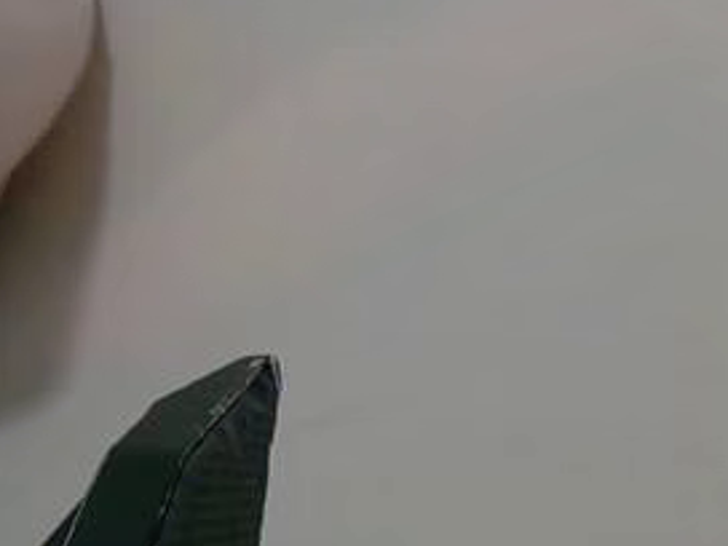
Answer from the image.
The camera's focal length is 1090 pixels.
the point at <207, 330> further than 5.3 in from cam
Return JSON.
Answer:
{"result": true}
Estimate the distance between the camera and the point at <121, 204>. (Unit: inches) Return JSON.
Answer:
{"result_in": 12.4}
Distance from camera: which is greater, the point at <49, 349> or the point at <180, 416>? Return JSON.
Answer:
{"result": "point at <49, 349>"}
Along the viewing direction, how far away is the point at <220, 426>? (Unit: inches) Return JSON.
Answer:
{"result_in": 3.8}
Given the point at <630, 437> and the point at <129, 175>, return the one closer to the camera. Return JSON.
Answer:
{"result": "point at <630, 437>"}
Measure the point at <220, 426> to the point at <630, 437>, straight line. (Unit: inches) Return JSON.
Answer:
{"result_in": 4.2}
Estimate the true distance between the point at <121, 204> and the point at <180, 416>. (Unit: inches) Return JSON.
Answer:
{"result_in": 8.9}
